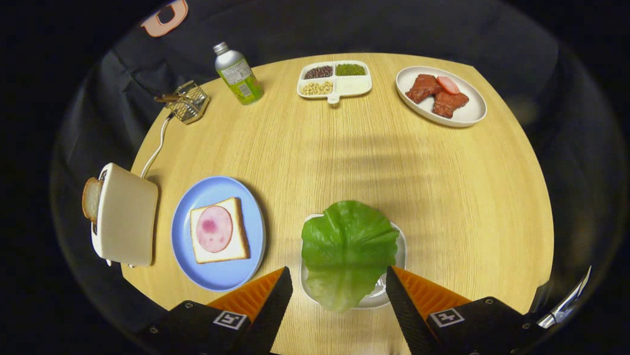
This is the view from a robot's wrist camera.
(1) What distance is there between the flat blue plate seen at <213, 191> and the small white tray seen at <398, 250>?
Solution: 12.5 in
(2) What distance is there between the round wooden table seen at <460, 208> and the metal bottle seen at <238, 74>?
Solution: 19.3 in
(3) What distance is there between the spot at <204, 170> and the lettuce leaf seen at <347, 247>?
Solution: 13.2 in
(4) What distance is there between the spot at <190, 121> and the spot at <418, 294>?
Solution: 24.2 in
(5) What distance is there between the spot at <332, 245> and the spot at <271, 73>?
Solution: 21.0 in
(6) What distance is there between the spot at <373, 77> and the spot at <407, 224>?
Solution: 14.6 in
